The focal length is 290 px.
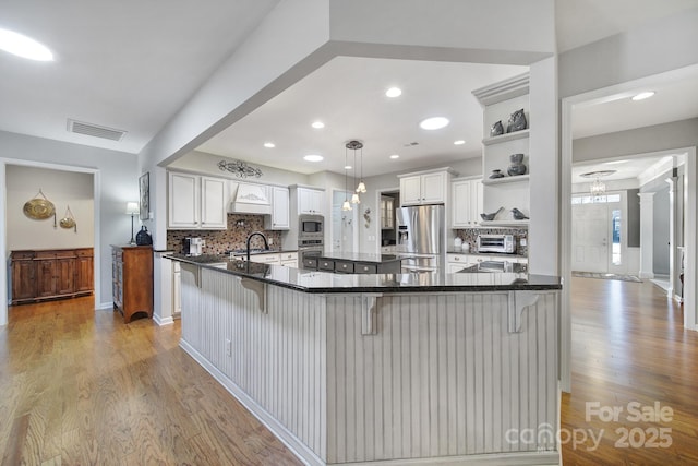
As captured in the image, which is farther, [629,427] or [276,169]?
[276,169]

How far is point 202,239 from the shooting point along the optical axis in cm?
483

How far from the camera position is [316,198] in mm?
6105

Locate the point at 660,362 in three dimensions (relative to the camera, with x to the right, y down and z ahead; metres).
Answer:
(2.81, 1.17, 2.63)

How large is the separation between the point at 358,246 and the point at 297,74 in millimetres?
5205

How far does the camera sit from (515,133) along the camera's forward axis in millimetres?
2137

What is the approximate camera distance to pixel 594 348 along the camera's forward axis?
2969 mm

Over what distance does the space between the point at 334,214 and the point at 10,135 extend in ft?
16.3

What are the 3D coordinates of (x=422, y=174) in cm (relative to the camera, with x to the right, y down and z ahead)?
(135, -108, 536)

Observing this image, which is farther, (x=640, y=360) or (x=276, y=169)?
(x=276, y=169)

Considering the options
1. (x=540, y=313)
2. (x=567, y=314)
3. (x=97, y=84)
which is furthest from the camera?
(x=97, y=84)

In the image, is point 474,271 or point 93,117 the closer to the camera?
point 474,271

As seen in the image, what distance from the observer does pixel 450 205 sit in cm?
518

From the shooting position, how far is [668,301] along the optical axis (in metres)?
4.74

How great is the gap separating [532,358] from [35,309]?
6585 millimetres

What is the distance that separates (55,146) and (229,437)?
4.88 m

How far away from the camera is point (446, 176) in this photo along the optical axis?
5.13 m

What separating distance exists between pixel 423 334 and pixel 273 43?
6.26 feet

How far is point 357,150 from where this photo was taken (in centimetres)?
464

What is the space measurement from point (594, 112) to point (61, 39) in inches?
192

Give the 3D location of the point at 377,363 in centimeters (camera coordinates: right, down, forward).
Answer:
(14, 66, 146)

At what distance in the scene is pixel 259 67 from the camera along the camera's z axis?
6.34 feet

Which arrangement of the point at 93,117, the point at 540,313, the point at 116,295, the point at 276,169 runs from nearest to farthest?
the point at 540,313 < the point at 93,117 < the point at 116,295 < the point at 276,169
